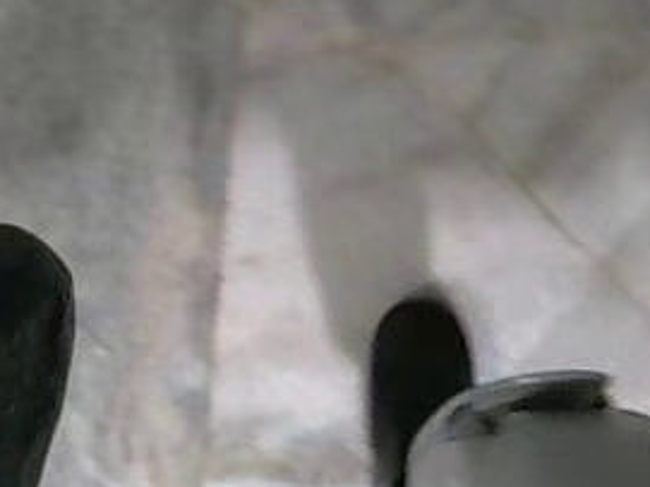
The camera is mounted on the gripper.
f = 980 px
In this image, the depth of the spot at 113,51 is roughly 66.7 cm.
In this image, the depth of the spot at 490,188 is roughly 66.4 cm.
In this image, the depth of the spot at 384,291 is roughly 66.8 cm.
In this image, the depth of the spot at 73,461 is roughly 68.3 cm.
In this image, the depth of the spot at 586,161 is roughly 66.2 cm.
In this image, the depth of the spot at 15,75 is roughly 67.0 cm.
